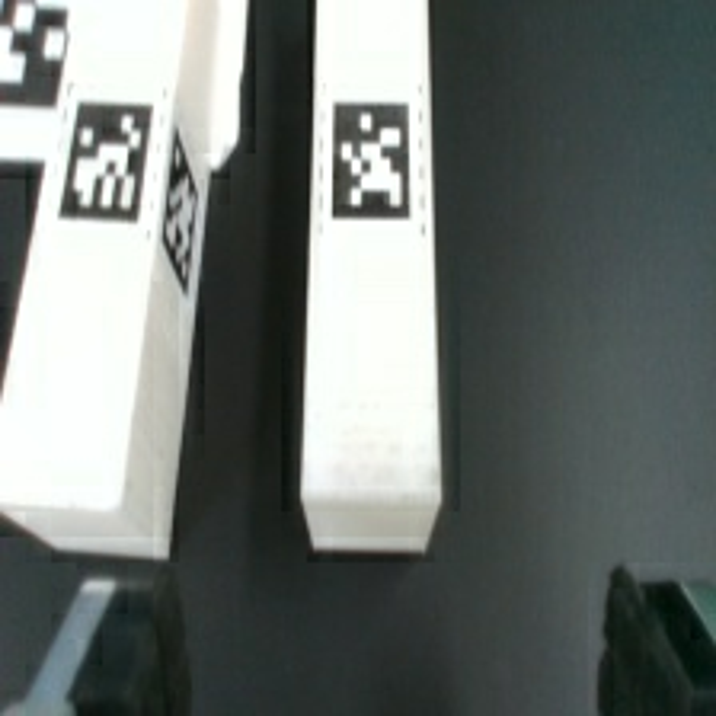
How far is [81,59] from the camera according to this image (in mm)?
137

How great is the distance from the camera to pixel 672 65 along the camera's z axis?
0.574ft

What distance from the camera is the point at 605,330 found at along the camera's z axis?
152 mm

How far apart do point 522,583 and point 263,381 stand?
0.258ft

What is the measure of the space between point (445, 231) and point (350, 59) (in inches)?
1.74

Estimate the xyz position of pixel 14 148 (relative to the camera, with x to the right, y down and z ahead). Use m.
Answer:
(-0.115, -0.038, 0.167)

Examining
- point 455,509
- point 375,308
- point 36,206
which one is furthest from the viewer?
point 36,206

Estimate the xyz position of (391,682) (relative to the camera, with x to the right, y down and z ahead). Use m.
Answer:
(0.007, 0.047, 0.128)

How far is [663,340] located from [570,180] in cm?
3.9

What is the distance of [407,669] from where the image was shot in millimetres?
129

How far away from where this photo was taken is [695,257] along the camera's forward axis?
158 mm

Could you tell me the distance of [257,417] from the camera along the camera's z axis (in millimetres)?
145

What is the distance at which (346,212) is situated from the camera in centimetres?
12.5

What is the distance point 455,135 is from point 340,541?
86 millimetres

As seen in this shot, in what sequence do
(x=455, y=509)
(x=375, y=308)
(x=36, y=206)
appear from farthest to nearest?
(x=36, y=206), (x=455, y=509), (x=375, y=308)

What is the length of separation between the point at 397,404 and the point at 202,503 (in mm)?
61

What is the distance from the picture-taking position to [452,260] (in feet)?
0.516

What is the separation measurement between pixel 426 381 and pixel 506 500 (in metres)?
0.041

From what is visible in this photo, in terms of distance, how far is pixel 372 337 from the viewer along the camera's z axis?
117 mm

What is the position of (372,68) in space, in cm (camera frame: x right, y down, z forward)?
(0.2, -4.3, 13.6)

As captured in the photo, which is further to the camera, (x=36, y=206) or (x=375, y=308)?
(x=36, y=206)

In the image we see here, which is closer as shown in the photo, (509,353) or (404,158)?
(404,158)

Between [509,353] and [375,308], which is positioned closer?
[375,308]
